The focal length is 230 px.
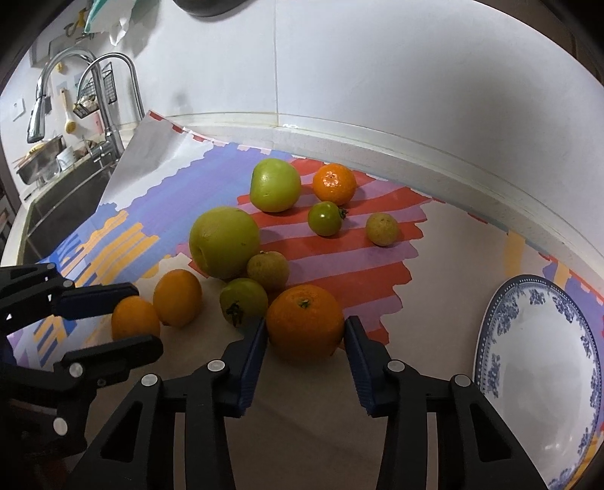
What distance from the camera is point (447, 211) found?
0.667ft

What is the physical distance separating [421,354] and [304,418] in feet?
0.259

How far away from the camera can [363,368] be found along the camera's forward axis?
0.078 metres

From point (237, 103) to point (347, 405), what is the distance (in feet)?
1.240

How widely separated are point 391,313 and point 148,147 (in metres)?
0.418

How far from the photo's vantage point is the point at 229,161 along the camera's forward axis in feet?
0.946

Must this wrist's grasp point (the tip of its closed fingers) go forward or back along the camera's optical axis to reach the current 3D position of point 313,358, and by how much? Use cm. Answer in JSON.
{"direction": "back", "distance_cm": 2.4}

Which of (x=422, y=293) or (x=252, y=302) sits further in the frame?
(x=422, y=293)

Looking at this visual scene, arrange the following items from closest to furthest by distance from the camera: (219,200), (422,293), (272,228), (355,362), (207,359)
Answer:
(355,362) < (207,359) < (422,293) < (272,228) < (219,200)

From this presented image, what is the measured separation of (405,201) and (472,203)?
7.6 centimetres

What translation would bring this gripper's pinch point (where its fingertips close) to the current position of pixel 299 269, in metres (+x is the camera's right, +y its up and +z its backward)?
(-0.005, 0.029, -0.039)

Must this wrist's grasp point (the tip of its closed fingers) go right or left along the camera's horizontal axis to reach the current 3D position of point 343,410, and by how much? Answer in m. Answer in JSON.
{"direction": "right", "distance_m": 0.019}

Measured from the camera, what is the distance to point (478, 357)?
0.337 ft

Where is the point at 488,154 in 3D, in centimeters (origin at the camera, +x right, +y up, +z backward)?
(18.4, 10.6, -16.2)

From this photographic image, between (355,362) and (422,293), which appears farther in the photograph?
(422,293)

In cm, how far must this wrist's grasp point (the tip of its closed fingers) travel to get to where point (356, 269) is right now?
6.0

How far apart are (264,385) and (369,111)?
264 millimetres

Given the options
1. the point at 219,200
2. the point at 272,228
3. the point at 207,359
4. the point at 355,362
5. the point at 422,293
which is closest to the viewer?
the point at 355,362

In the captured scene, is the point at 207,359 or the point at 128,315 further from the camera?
the point at 207,359

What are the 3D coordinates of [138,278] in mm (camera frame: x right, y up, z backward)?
(-140, -16, -159)

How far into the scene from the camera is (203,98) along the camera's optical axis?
299 mm

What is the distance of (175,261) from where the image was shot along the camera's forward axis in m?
0.172

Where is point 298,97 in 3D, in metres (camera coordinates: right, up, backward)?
(-0.008, 0.198, -0.235)

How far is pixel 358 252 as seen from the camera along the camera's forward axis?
0.584 feet

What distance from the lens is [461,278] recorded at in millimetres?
159

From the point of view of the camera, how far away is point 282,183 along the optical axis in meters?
0.185

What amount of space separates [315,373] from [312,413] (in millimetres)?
24
